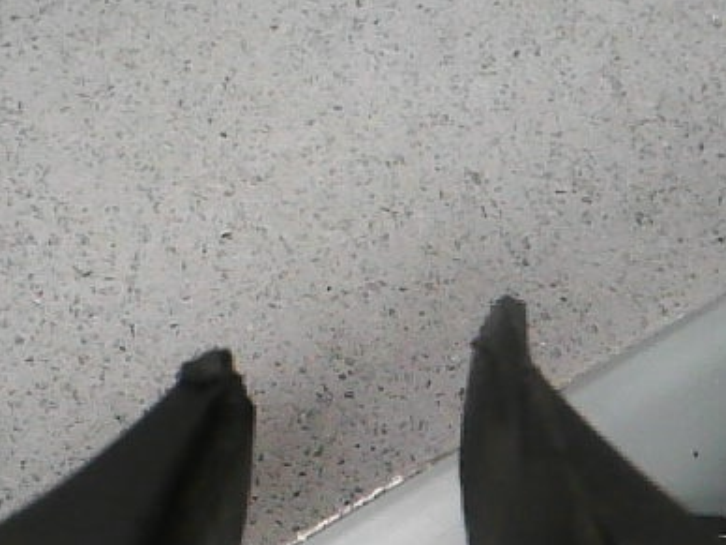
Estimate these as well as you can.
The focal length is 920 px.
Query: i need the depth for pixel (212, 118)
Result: 32.4 cm
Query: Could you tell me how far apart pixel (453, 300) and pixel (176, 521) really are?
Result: 22.8 cm
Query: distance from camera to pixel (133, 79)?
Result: 32.8 cm
